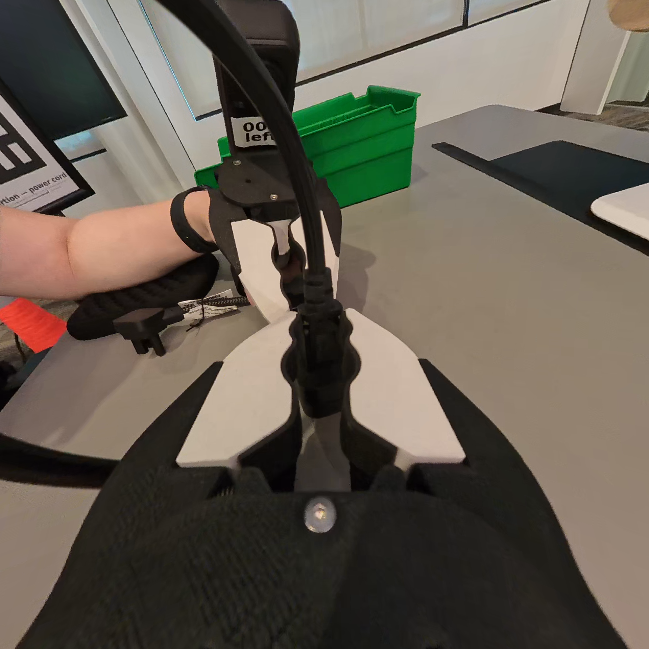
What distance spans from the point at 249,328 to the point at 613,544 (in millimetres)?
256

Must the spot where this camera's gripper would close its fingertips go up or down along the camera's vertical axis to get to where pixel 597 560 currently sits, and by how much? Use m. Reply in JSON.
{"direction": "down", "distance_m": 0.100}

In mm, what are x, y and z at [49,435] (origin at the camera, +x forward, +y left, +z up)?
(228, 230, -93)

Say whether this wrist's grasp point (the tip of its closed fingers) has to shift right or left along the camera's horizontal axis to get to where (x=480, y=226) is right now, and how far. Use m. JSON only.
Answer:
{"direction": "right", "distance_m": 0.162}

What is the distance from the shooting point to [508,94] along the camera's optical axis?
2396mm

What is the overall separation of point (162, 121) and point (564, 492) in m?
2.93

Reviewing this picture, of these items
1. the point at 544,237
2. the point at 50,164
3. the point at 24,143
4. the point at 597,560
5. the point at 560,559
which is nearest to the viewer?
the point at 560,559

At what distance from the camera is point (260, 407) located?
0.250ft

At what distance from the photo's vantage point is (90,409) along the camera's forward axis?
238 millimetres

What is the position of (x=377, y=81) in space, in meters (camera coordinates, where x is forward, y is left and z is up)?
(2.240, -0.432, 2.000)

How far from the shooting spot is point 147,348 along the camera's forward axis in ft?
0.89

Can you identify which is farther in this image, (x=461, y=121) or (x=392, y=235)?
(x=461, y=121)

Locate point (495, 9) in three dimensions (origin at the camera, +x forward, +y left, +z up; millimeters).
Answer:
(2091, -1312, 2416)

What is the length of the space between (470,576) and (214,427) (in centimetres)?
6.0

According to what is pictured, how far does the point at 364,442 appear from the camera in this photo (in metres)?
0.07

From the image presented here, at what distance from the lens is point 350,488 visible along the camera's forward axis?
0.15 metres

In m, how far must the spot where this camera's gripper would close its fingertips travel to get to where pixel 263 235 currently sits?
0.08

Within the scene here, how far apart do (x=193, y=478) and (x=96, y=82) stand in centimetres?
149.1

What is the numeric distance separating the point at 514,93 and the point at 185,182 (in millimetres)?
2961

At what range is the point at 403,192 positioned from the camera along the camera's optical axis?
0.38 metres

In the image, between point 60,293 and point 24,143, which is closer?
point 60,293

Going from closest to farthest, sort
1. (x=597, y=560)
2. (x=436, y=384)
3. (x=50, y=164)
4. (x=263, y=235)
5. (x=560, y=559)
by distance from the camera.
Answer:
(x=560, y=559), (x=436, y=384), (x=597, y=560), (x=263, y=235), (x=50, y=164)

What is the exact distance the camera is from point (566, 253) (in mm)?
226

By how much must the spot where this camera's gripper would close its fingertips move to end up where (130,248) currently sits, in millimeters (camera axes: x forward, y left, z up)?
(155, 213, 77)

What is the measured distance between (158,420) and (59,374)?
1.035 ft

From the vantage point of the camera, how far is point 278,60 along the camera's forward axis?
0.14 m
